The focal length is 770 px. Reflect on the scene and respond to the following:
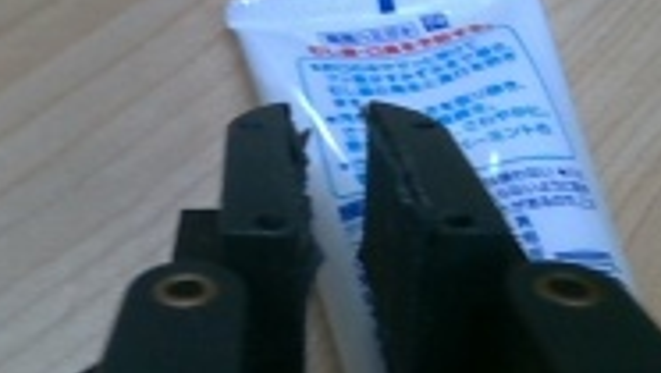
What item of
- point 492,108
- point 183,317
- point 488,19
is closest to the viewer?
point 183,317

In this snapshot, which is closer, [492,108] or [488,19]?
[492,108]

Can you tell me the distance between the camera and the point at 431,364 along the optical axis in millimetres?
82

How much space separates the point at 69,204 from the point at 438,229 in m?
0.08

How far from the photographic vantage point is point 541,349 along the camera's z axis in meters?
0.07

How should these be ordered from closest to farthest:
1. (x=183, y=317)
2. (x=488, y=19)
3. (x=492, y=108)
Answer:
(x=183, y=317), (x=492, y=108), (x=488, y=19)

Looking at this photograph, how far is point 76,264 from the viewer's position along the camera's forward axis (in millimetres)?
133

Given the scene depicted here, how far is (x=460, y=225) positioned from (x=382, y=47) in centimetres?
7.3

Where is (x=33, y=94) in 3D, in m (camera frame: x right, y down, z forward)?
(-0.057, -0.018, 0.143)

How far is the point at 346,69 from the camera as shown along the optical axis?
139 mm

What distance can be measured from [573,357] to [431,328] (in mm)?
19

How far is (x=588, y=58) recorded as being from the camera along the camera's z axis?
0.16 metres

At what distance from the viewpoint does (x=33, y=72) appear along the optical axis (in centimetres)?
14.4

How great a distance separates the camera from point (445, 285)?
0.261ft

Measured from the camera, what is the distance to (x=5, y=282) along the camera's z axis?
0.429ft

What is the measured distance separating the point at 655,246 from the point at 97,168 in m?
0.10

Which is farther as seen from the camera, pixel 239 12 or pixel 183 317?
pixel 239 12

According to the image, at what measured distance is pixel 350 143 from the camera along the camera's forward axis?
12.5 cm

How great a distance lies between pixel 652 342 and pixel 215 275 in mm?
38

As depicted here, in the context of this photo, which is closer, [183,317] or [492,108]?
[183,317]

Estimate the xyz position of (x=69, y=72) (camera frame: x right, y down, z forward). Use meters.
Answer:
(-0.051, -0.022, 0.145)

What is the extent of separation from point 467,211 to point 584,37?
9.5 cm

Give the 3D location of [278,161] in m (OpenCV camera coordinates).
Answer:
(-0.006, -0.003, 0.089)
